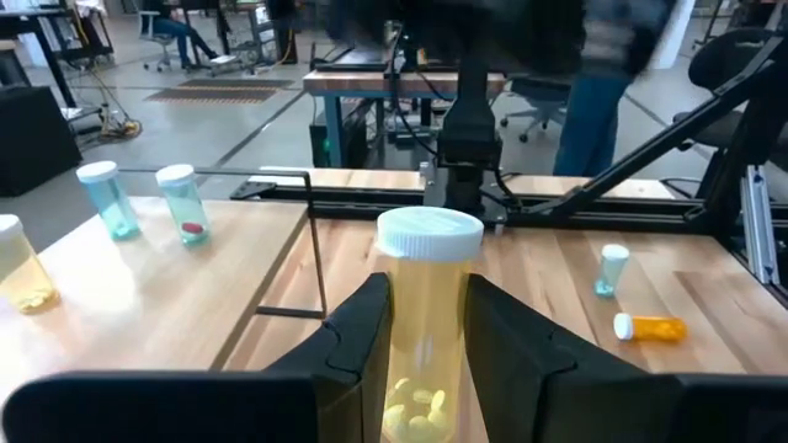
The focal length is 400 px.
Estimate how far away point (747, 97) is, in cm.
46.5
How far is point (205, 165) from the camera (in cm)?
282.2
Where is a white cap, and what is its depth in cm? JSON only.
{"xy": [425, 233], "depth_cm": 9.5}
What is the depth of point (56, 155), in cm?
270.1
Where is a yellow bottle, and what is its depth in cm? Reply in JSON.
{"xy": [635, 327], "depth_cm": 40.4}
